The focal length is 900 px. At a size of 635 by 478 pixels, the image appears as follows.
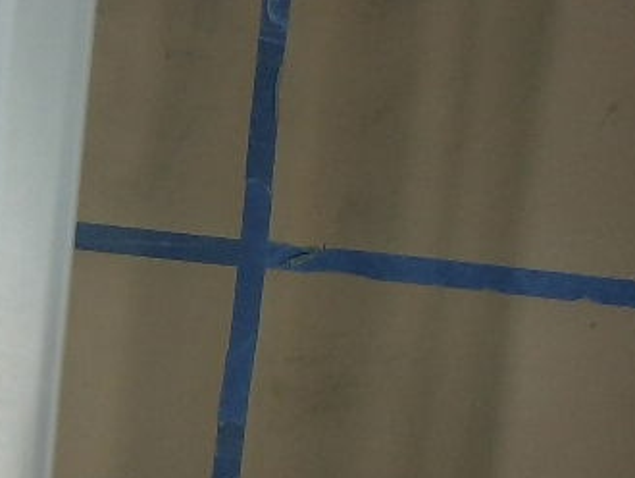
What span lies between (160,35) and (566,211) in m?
0.16

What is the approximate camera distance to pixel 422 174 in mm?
319

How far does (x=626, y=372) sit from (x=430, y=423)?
7.4cm

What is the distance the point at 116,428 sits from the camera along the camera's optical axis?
1.083ft

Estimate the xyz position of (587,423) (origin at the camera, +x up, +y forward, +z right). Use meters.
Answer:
(-0.067, 0.331, 0.099)

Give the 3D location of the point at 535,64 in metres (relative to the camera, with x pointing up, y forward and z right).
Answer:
(0.062, 0.314, 0.078)

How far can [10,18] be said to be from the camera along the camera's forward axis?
0.20 metres

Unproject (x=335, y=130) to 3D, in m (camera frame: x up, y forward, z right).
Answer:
(0.039, 0.317, 0.007)

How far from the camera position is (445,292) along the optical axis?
0.33m

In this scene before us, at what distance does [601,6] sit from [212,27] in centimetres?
13.8

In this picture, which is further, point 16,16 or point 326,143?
point 326,143

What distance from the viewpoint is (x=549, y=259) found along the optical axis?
1.061ft

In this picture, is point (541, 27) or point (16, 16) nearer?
point (16, 16)

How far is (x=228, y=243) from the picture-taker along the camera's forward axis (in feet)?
1.05

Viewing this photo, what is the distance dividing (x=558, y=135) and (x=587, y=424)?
0.348 feet

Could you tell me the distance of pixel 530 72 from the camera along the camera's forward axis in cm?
31.5

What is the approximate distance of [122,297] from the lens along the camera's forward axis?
324 millimetres

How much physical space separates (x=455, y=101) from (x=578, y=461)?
0.457 feet

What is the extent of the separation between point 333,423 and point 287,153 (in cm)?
9.9

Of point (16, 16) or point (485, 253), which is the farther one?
point (485, 253)

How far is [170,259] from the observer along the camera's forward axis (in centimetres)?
32.2
